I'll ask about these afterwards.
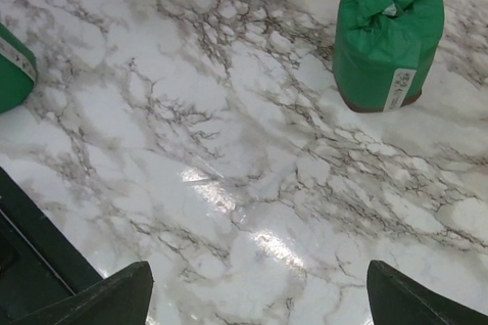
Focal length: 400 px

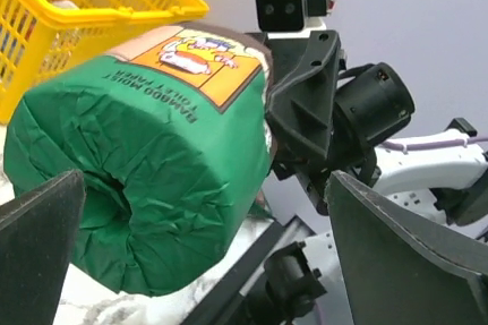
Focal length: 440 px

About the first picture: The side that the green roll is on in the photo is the right.
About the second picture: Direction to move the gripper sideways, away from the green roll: right.
